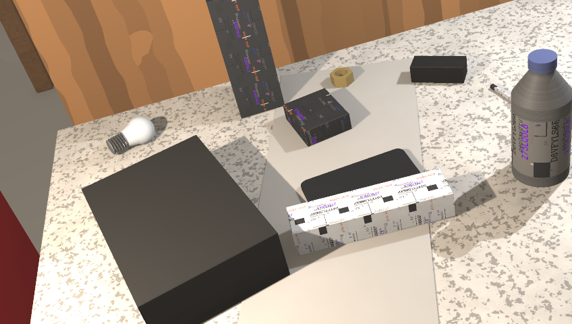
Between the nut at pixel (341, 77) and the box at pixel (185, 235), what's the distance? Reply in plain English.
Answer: It comes to 413 mm.
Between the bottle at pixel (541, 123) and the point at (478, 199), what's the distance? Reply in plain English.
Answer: It comes to 120 mm.
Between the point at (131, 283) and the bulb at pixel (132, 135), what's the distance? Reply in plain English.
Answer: It comes to 358 mm.
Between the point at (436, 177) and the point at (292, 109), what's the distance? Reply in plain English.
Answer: It comes to 275 mm.
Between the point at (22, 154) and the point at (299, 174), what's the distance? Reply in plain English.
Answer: It comes to 1829 mm.
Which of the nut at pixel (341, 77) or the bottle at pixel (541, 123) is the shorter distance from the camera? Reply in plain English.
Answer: The bottle is nearer.
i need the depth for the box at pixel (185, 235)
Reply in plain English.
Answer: Estimated at 779 mm.
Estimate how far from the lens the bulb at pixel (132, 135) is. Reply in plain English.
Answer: 1044 mm.
